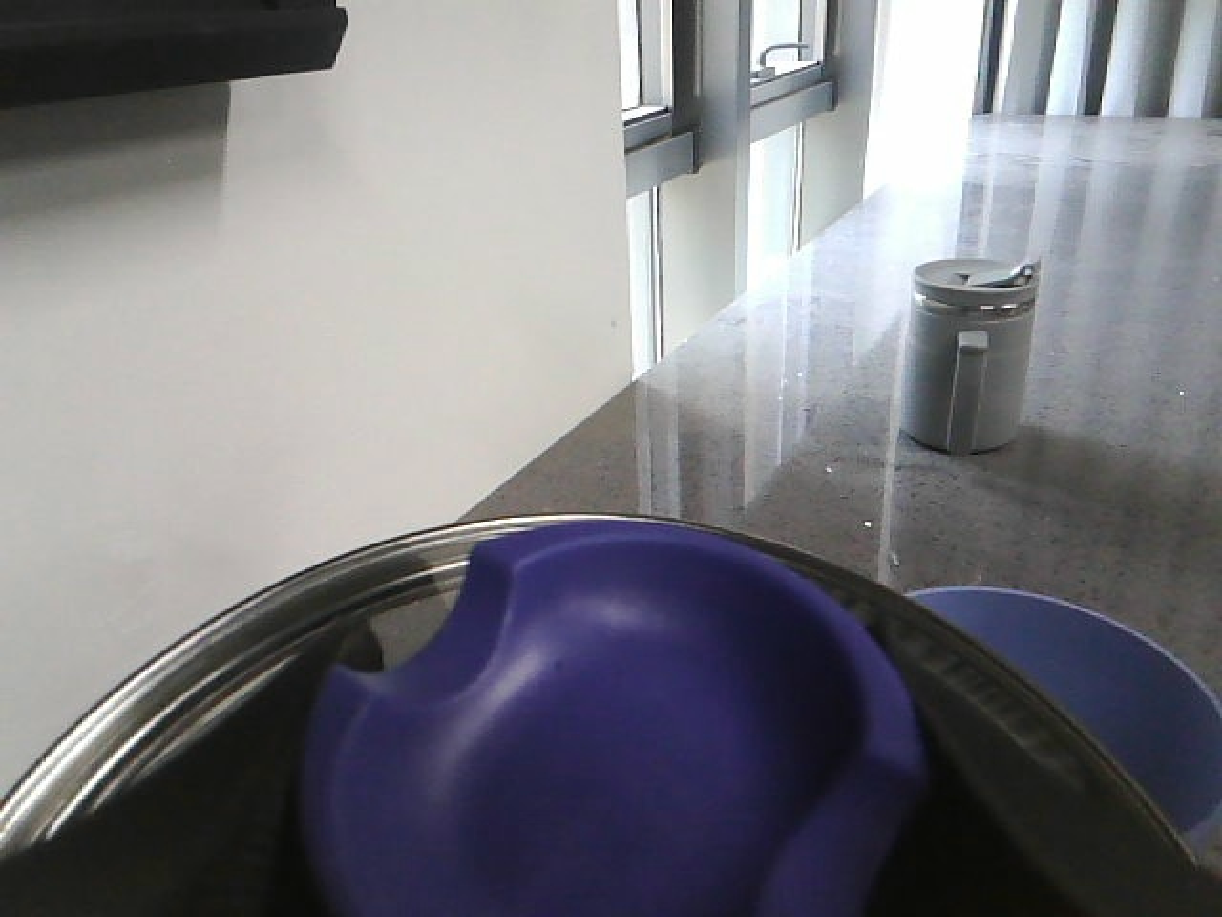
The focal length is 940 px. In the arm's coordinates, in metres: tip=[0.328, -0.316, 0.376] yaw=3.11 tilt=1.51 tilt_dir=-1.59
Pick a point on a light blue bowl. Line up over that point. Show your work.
Light blue bowl: pixel (1121, 686)
Where the gripper would land: (608, 687)
Offset right in the image ≈ 0.211 m
Offset up in the image ≈ 0.241 m
Image right, in the arm's axes = (cos(yaw), sin(yaw)) = (cos(3.11), sin(3.11)) = (-1.000, 0.032)
Image up, in the arm's axes = (-sin(yaw), cos(yaw)) = (-0.032, -1.000)
Move = offset right · image right + offset up · image up = 0.211 · (-1.000, 0.032) + 0.241 · (-0.032, -1.000) = (-0.219, -0.234) m
Goal = tip + move = (0.328, -0.316) + (-0.219, -0.234) = (0.109, -0.550) m
Distance to move = √((-0.219)² + (-0.234)²) = 0.320 m
Lined up before moving (within 0.02 m)? 0.320 ≥ 0.02, so no
